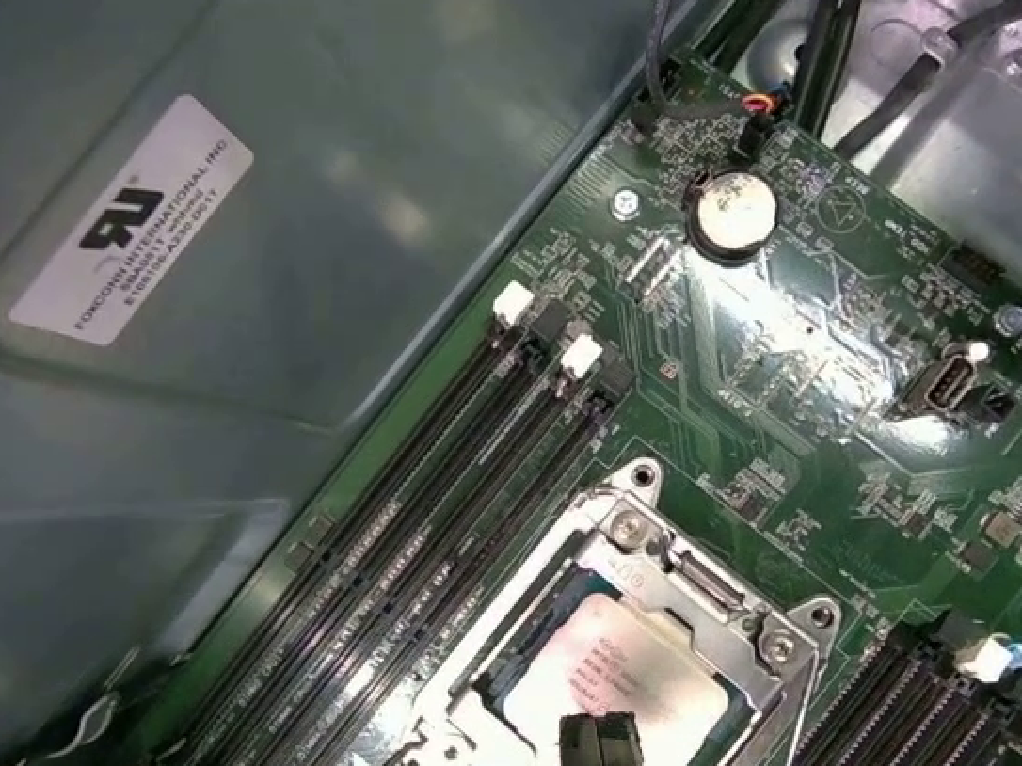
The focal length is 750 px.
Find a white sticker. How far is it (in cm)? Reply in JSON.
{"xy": [189, 162], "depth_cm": 8.2}
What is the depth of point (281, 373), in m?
0.138
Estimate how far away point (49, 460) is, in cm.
9.8
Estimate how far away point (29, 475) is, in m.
0.096
